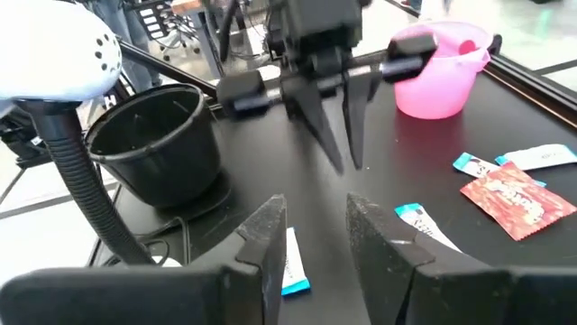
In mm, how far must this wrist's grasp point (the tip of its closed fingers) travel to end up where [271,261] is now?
40

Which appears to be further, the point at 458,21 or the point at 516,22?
the point at 516,22

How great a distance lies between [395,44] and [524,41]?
2.696 metres

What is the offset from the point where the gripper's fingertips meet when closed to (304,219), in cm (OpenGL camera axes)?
(1.2, -6.1, -28.7)

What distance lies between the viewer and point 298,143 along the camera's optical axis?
1.700ft

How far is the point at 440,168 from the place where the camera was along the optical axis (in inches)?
16.30

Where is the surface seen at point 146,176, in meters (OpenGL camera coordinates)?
(-0.187, -0.021, -0.385)

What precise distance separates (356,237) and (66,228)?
0.557 m

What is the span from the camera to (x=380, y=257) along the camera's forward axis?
0.076 meters

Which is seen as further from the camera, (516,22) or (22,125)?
(516,22)

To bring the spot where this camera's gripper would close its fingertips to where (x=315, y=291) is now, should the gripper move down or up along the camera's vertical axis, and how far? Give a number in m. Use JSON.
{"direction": "down", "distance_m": 0.126}

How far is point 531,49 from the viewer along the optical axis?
6.868 feet

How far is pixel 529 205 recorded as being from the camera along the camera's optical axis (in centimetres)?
33.3

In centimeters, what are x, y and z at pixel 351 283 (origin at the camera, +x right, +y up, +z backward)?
(7.0, -13.6, -32.1)

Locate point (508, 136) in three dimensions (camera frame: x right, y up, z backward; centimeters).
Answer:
(32.9, 3.6, -43.3)

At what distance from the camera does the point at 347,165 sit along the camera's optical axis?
17.95 inches

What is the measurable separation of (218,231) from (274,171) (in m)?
0.130

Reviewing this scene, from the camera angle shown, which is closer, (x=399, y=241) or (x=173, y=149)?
(x=399, y=241)

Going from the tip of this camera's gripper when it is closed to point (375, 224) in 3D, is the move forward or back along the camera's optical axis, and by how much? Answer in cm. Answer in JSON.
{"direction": "back", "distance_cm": 3.0}

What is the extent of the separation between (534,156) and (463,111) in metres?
0.137

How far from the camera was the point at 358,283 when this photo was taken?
0.320 meters

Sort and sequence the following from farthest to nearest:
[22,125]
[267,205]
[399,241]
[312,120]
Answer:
[22,125]
[312,120]
[267,205]
[399,241]

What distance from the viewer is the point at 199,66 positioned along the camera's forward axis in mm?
2770

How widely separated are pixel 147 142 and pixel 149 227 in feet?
0.502

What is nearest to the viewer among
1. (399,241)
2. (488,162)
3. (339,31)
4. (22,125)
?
(399,241)

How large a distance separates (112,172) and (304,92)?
292 mm

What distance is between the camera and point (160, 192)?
1.345 feet
